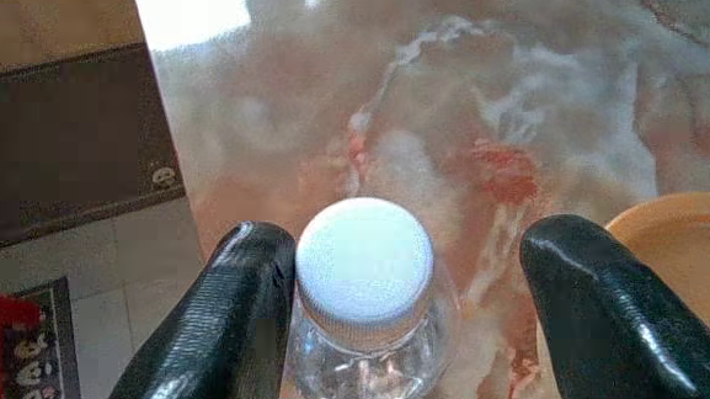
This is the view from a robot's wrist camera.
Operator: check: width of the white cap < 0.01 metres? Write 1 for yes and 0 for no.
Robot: 0
